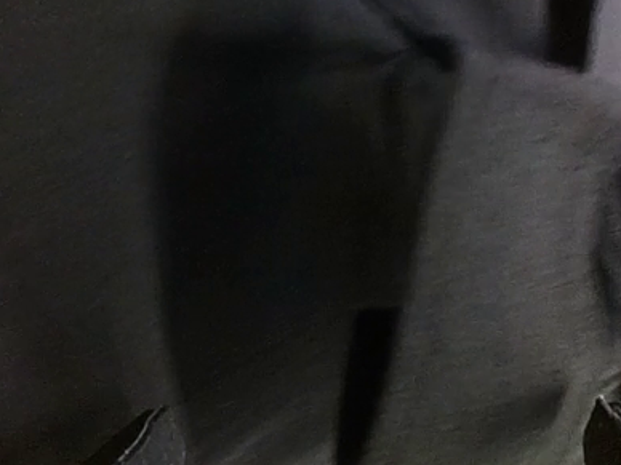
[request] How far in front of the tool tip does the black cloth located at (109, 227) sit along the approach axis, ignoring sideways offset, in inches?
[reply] Looks like 0.7 inches.
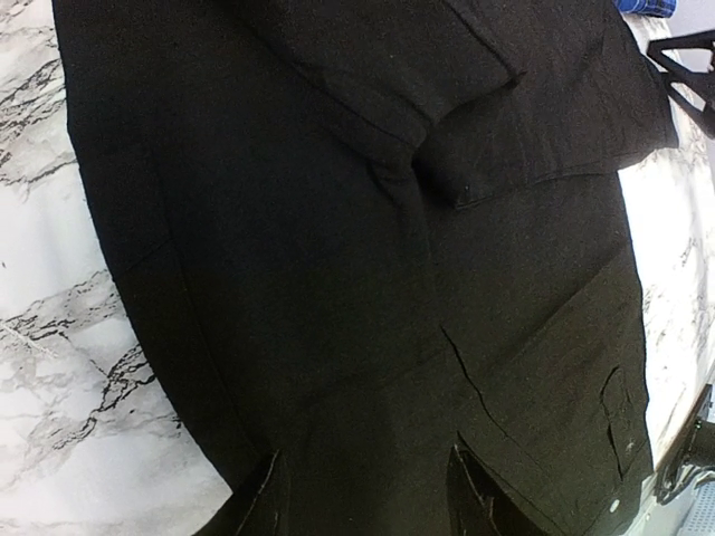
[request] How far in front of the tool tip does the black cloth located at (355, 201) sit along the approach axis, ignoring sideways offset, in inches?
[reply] Looks like 2.4 inches.
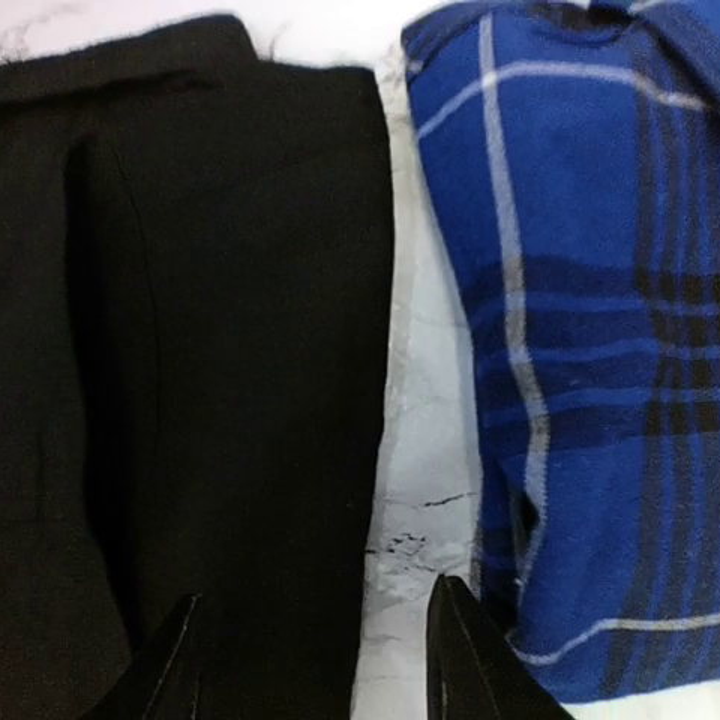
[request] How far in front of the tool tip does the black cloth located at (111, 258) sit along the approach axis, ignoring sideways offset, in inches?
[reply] Looks like 2.9 inches.
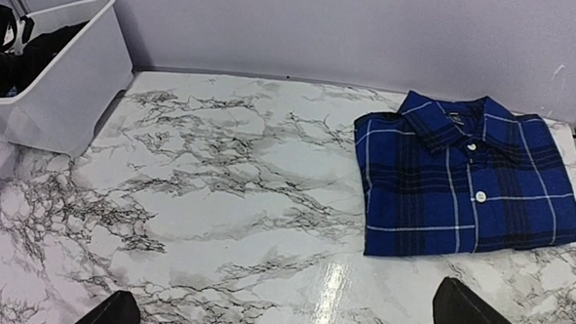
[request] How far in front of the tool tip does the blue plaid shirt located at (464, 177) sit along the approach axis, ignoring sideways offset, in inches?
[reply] Looks like 9.2 inches.
